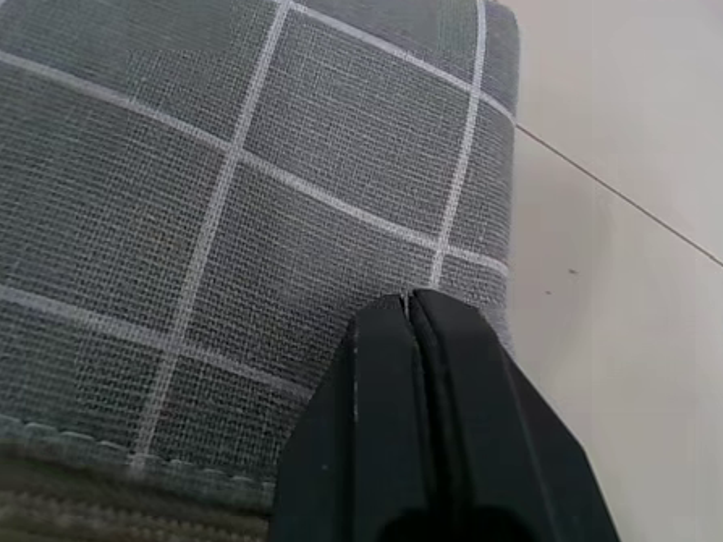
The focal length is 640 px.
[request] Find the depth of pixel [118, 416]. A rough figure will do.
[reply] 0.07 m
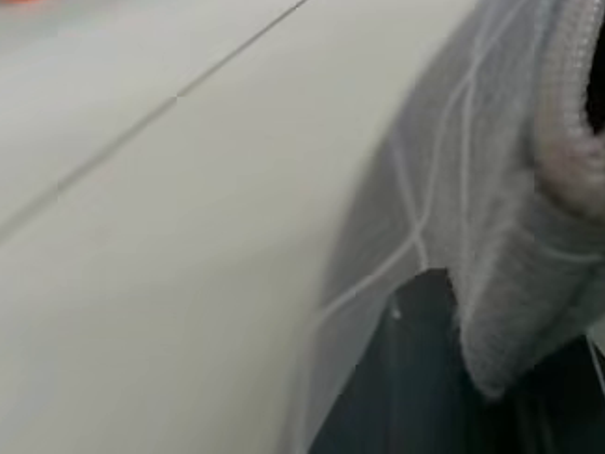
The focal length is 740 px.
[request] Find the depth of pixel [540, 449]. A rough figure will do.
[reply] 0.06 m
